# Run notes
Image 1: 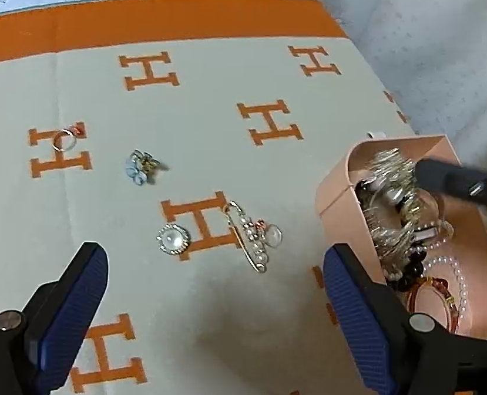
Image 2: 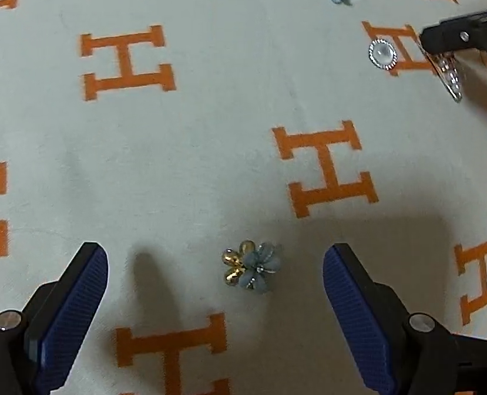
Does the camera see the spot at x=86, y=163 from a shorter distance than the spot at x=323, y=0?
yes
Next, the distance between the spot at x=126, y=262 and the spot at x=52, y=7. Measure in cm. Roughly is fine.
15
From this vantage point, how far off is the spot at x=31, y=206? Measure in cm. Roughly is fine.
14
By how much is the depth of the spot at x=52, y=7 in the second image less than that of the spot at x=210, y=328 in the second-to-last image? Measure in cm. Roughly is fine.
5
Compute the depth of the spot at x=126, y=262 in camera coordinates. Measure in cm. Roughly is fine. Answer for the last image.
14
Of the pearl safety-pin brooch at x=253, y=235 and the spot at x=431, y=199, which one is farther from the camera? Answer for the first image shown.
spot at x=431, y=199
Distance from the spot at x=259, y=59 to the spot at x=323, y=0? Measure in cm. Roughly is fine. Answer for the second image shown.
8
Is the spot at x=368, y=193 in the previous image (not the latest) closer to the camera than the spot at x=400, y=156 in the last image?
no
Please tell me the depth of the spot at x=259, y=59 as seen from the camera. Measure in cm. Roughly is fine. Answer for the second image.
18
